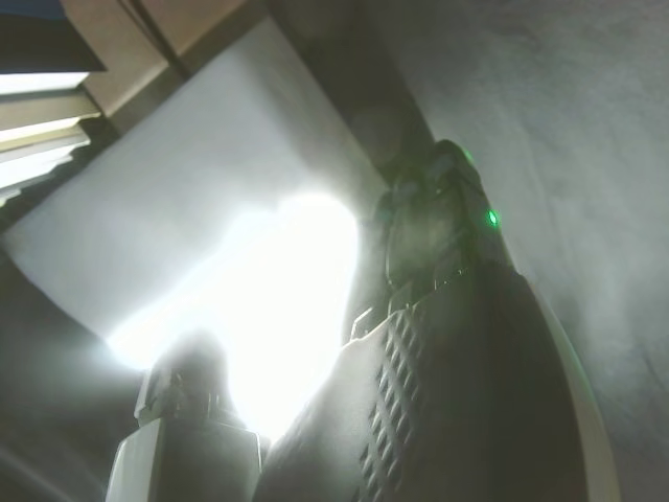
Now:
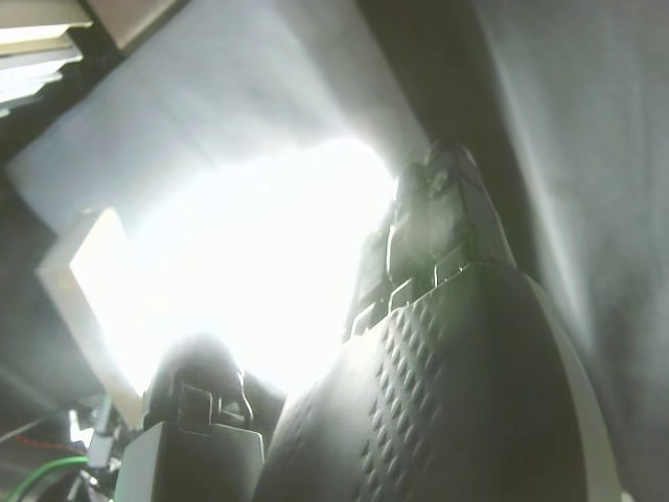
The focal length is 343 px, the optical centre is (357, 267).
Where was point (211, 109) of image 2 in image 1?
[198, 176]
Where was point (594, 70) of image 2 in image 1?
[498, 135]
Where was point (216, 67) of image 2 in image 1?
[202, 142]
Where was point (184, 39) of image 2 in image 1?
[173, 120]
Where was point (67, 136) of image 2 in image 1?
[63, 205]
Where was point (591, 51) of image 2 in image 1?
[493, 122]
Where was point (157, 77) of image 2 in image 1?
[149, 152]
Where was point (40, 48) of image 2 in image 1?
[54, 137]
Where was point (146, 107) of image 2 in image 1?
[139, 177]
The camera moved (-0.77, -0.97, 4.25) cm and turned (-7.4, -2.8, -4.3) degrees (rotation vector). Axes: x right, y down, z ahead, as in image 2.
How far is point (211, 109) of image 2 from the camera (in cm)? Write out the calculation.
Match in image 1: (198, 176)
Lens distortion: small
Corrected for the turn = (198, 176) rotated by (7.4, 2.8, 4.3) degrees = (220, 118)
Parallax in x = 220 − 211 = 9 px, too small to triangulate
Depth by eye ≈ 33.5 cm
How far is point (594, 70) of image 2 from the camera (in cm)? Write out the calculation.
Match in image 1: (498, 135)
Lens distortion: small
Corrected for the turn = (498, 135) rotated by (7.4, 2.8, 4.3) degrees = (539, 90)
Parallax in x = 539 − 594 = -55 px
Pixels from centre = 539 − 357 = 182 px
Depth = (focal length × move right − pixels from centre × move ahead) / parallax = (343 × (-0.77) − 182 × 4.25) / (-55) = (-264.11 − 773.5) / (-55) = -1037.61 / (-55) = 18.9 cm
